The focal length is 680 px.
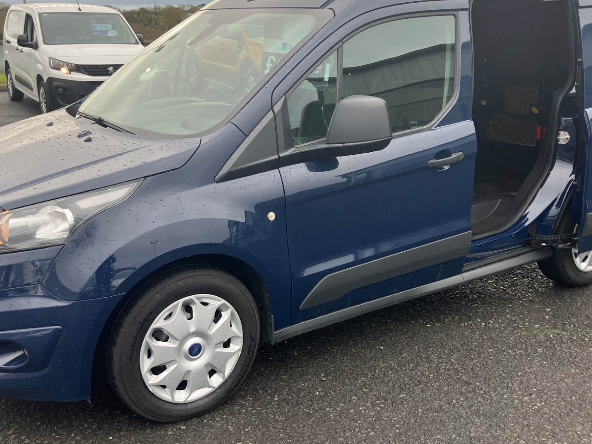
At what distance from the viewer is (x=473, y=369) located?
3373mm

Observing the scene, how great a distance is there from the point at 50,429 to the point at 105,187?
108 centimetres

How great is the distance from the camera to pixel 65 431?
2.84 meters

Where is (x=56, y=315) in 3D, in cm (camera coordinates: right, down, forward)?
(-89, 35, 251)

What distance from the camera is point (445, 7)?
3347mm

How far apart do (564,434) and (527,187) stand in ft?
5.49

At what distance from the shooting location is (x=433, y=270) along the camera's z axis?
3496 mm

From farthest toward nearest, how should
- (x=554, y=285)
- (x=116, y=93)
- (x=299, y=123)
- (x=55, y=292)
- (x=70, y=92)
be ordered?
1. (x=70, y=92)
2. (x=554, y=285)
3. (x=116, y=93)
4. (x=299, y=123)
5. (x=55, y=292)

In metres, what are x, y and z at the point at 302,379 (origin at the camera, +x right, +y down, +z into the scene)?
(0.03, 0.76, 3.26)

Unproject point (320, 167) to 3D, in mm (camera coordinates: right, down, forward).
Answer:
(107, -238, 2962)

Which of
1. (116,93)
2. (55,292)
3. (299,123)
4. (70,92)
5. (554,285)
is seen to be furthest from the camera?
(70,92)

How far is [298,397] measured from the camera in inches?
122

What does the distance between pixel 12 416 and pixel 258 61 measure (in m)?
1.91

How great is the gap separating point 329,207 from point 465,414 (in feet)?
3.58

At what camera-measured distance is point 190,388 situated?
287 cm

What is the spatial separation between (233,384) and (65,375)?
73cm

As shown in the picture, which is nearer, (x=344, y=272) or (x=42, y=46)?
(x=344, y=272)

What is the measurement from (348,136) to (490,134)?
2.23m

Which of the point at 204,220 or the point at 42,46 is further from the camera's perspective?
the point at 42,46

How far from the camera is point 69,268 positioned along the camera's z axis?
2.50m

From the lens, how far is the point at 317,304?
3.13 meters

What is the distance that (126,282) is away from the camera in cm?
257

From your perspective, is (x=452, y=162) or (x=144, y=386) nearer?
(x=144, y=386)
